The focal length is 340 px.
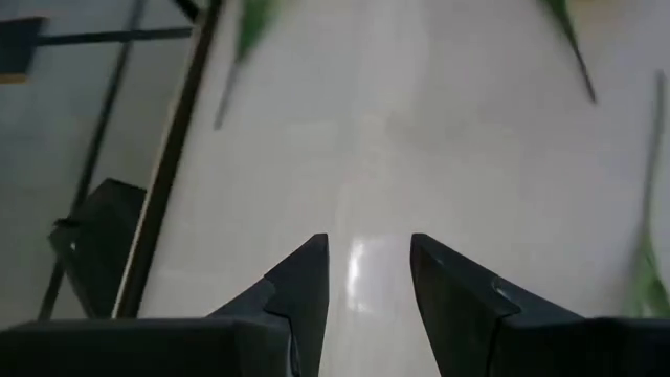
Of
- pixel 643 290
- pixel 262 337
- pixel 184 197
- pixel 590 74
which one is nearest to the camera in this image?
pixel 262 337

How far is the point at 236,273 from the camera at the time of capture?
48.6 cm

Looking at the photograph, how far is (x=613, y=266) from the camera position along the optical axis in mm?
374

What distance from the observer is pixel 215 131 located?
56.8cm

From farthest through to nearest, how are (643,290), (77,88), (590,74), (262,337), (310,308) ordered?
1. (77,88)
2. (590,74)
3. (643,290)
4. (310,308)
5. (262,337)

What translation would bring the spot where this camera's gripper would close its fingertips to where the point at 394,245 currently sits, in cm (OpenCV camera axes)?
(6.3, 5.1, 33.2)

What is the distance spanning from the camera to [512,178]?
428 mm

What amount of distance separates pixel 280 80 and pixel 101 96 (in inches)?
71.32

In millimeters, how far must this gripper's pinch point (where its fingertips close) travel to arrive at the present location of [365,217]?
353

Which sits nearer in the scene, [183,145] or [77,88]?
[183,145]

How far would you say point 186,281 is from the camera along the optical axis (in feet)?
1.650

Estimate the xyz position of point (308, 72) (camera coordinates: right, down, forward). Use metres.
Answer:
(-0.049, -0.194, 0.553)

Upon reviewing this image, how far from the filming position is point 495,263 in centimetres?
40.5

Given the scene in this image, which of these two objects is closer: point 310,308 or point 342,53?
point 310,308

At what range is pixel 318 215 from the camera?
47.9 cm

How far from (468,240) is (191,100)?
1.661ft

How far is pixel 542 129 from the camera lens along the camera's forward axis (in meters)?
0.435

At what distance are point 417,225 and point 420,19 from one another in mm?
327

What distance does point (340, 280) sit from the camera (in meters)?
0.446

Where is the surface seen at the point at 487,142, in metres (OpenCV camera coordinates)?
(0.198, -0.065, 0.449)

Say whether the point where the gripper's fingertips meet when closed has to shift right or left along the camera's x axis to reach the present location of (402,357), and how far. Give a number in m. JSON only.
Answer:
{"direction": "right", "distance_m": 0.066}

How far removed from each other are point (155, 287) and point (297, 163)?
0.288 meters

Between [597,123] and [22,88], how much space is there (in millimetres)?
2842

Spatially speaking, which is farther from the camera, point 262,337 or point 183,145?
point 183,145

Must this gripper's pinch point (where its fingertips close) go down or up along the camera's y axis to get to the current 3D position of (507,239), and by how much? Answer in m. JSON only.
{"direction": "down", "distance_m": 0.039}

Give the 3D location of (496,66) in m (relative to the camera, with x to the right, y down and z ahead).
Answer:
(0.223, -0.176, 0.475)

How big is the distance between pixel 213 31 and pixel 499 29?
0.493 meters
